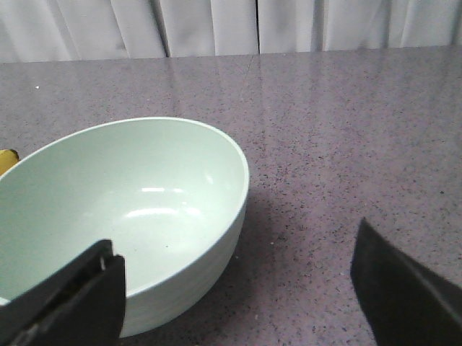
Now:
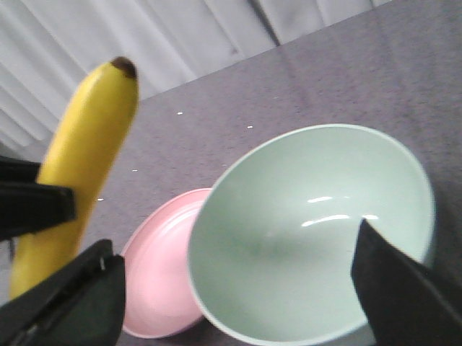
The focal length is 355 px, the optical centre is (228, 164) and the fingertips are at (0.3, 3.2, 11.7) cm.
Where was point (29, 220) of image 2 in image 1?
out of view
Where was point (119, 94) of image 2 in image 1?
out of view
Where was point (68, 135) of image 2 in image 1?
out of view
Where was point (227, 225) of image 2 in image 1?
[38, 196]
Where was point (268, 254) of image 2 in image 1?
[78, 233]
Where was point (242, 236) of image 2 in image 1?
[54, 211]
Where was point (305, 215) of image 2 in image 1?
[134, 202]
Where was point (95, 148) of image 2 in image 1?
out of view
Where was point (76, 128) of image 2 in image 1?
out of view
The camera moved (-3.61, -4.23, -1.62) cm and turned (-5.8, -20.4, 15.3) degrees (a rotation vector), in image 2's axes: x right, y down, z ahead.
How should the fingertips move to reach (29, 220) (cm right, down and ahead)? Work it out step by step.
Same point in image 1: out of view, so can't triangulate
Estimated depth ≈ 16.9 cm
Right of the camera = (x − centre x) × depth ÷ focal length = (29 − 228) × 16.9 ÷ 355 = -9.5 cm
Down from the camera = (y − centre y) × depth ÷ focal length = (220 − 164) × 16.9 ÷ 355 = 2.7 cm
Offset = (right, down, depth) − fingertips = (-9.5, 2.7, 16.9) − (0.3, 3.2, 11.7) = (-9.8, -0.5, 5.2) cm
Is that point where the fingertips would close? no
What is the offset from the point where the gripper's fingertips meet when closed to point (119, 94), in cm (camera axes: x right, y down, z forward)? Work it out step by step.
Same point in image 1: out of view, so can't triangulate
Estimated depth ≈ 17.2 cm
Right of the camera = (x − centre x) × depth ÷ focal length = (119 − 228) × 17.2 ÷ 355 = -5.3 cm
Down from the camera = (y − centre y) × depth ÷ focal length = (94 − 164) × 17.2 ÷ 355 = -3.4 cm
Offset = (right, down, depth) − fingertips = (-5.3, -3.4, 17.2) − (0.3, 3.2, 11.7) = (-5.6, -6.6, 5.5) cm
Is that point where the fingertips would close? no
